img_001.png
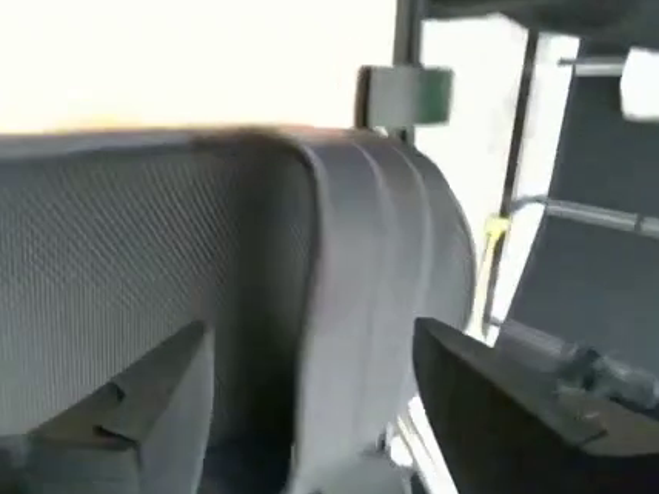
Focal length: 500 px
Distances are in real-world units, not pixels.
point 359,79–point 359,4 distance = 2.7 centimeters
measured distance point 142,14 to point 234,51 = 3.2 centimeters
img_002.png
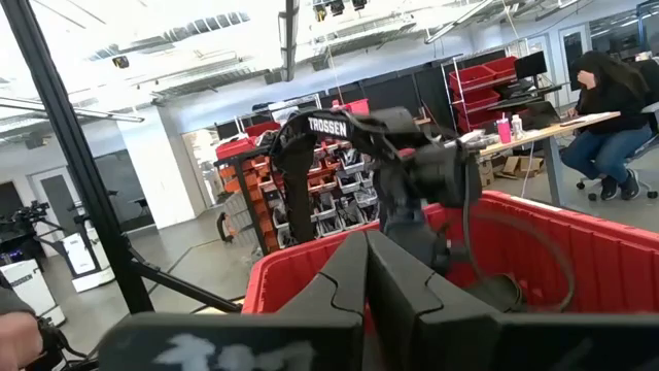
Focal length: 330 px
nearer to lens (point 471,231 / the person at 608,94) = point 471,231
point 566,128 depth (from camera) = 248.5 centimeters
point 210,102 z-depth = 522.5 centimeters
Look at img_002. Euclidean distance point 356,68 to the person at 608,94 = 328.0 centimeters
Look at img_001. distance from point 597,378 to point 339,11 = 37.4 centimeters
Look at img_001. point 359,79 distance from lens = 19.9 centimeters
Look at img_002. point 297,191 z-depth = 68.1 centimeters
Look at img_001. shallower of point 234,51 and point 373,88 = point 234,51
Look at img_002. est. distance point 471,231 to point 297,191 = 34.2 centimeters
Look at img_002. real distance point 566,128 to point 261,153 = 229.3 centimeters
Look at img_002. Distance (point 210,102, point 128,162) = 155.4 centimeters
